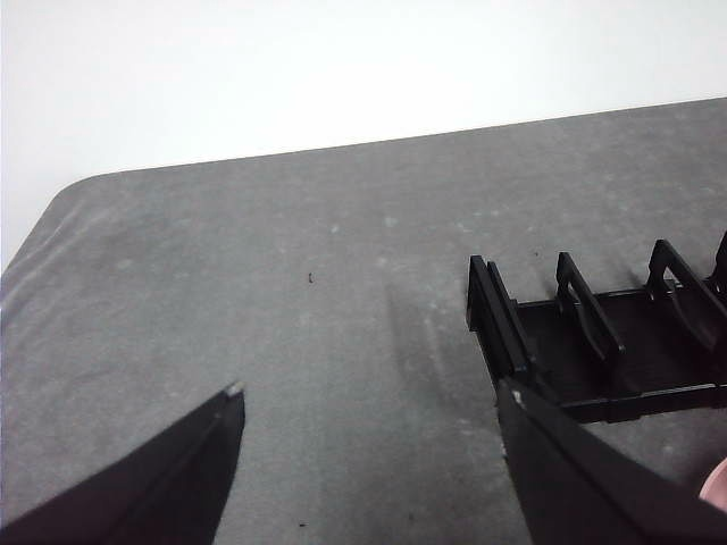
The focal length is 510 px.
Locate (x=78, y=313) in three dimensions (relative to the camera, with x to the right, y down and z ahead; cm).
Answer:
(-29.6, 4.1, 52.4)

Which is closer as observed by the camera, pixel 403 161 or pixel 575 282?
pixel 575 282

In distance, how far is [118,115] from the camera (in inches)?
27.39

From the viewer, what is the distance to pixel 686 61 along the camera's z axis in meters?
0.718

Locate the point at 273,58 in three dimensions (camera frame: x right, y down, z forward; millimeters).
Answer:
(-127, -276, 666)

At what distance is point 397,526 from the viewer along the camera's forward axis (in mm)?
341

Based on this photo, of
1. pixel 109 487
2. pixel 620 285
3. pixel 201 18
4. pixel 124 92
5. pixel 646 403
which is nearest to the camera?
pixel 109 487

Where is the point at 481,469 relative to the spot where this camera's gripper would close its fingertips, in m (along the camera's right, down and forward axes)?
(0.075, 0.109, 0.241)

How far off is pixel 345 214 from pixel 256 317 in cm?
18.2

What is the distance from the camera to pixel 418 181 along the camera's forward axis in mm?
655

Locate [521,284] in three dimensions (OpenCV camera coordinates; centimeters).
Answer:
(14.5, 1.1, 49.9)

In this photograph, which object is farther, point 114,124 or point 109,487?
point 114,124

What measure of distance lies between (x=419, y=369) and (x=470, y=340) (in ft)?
0.182

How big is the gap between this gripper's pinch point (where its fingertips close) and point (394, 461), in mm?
273

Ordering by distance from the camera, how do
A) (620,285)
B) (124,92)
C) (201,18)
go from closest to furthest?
(620,285)
(201,18)
(124,92)

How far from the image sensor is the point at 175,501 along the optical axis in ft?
0.290

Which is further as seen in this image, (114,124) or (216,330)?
(114,124)

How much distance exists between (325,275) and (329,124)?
0.288 metres

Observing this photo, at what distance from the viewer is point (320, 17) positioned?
0.639 meters

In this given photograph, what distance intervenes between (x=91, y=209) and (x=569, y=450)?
0.717 m

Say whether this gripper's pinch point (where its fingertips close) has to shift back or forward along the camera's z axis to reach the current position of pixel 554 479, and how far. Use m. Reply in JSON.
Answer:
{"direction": "back", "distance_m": 0.033}

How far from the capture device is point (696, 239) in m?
0.525

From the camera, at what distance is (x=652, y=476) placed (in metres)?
0.080

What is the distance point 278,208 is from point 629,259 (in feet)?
1.301

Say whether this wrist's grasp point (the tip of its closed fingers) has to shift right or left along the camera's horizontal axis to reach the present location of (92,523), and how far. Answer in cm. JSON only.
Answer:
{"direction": "left", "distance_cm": 3.9}

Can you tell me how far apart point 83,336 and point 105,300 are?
0.162 ft

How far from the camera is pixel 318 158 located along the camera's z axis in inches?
28.46
